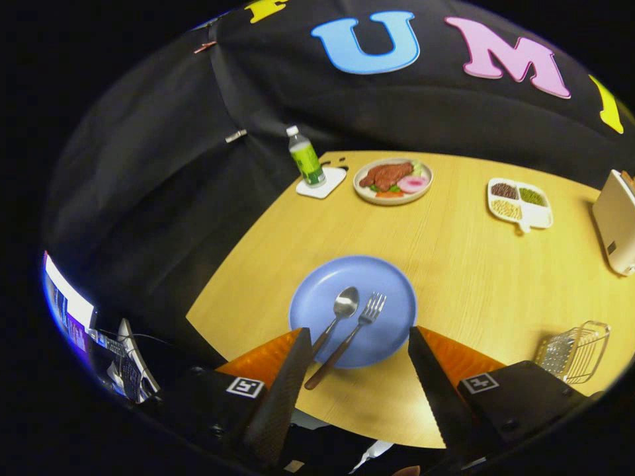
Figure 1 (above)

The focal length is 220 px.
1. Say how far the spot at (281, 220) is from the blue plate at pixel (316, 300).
31.1 cm.
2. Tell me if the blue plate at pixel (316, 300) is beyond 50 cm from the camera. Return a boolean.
False
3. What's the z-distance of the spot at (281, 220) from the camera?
59.6 cm.
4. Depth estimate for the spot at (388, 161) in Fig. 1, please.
58.0 cm.
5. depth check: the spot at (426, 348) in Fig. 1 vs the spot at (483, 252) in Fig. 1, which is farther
The spot at (483, 252) in Fig. 1.
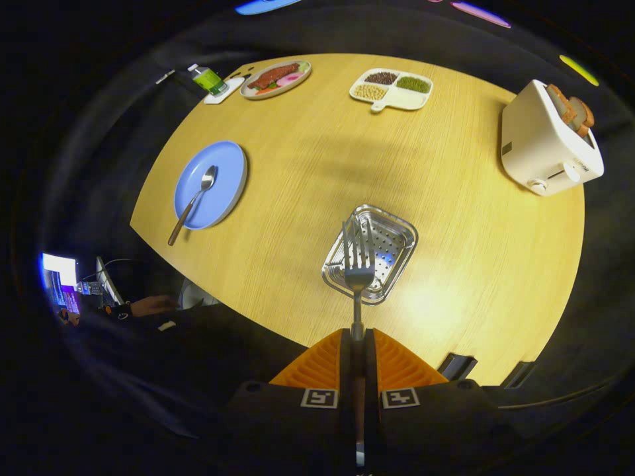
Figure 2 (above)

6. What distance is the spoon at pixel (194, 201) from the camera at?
40.9 cm.
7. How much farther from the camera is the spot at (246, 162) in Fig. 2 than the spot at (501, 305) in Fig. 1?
16.3 cm.
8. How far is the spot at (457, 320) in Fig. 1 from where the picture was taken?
24.5 cm.
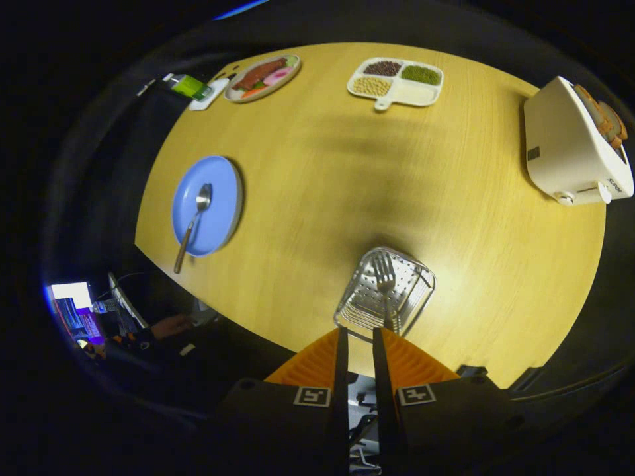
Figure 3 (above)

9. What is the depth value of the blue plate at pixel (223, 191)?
37.7 cm.
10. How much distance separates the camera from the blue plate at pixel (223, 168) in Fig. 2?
41.4 cm.
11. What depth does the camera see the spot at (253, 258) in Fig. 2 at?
37.2 cm.
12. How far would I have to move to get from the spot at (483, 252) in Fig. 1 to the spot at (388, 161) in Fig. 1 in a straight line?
41.7 cm.
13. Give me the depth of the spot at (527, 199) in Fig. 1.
30.4 cm.
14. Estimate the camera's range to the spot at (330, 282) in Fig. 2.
30.9 cm.
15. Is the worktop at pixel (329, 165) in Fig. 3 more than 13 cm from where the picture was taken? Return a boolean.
True
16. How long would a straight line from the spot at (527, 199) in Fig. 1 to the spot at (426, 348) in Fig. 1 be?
48.3 cm.
